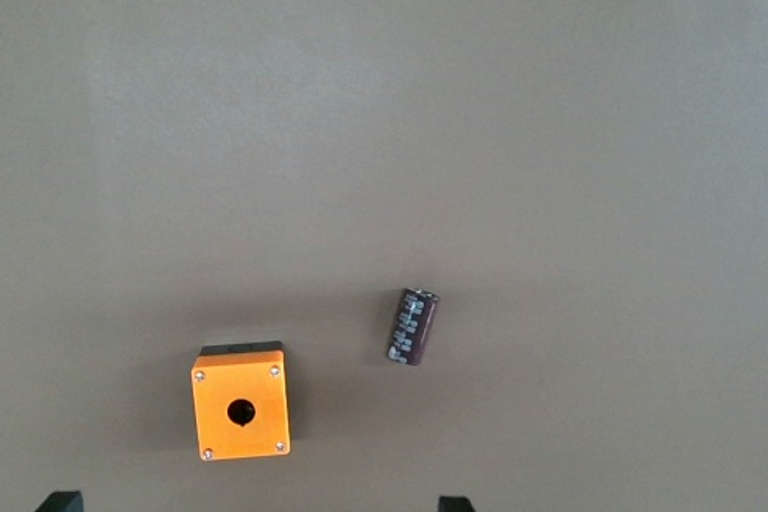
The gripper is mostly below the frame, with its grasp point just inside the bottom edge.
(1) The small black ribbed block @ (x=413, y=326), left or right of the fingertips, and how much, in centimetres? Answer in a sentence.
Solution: The left/right gap between the gripper fingers and the small black ribbed block @ (x=413, y=326) measures 10.4 centimetres to the right.
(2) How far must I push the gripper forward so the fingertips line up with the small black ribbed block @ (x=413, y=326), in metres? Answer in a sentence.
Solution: The along-axis distance from the fingertips to the small black ribbed block @ (x=413, y=326) works out to 0.342 metres.
